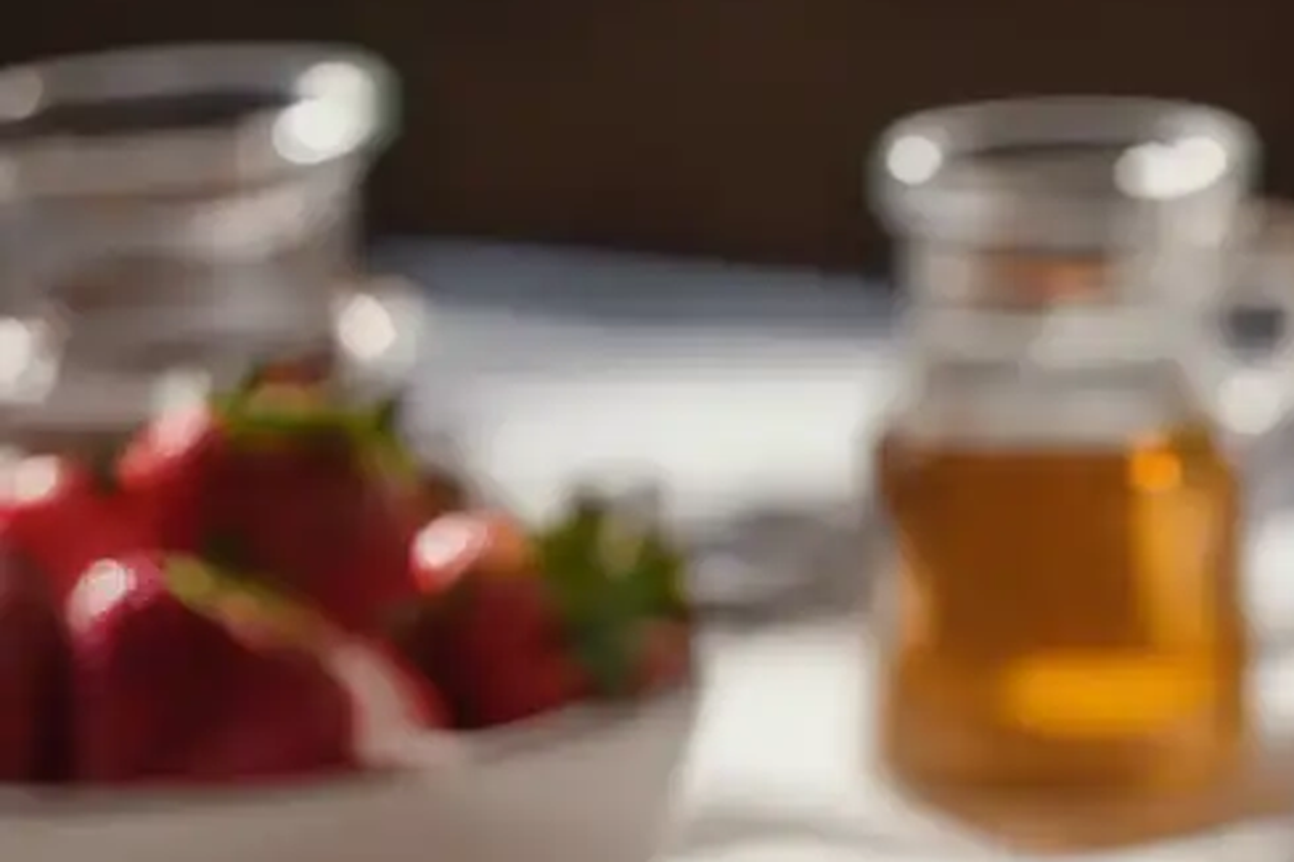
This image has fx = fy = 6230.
Quick one: depth of the glass syrup jar at x=1086, y=440 in metres? -> Somewhere near 0.962 m.
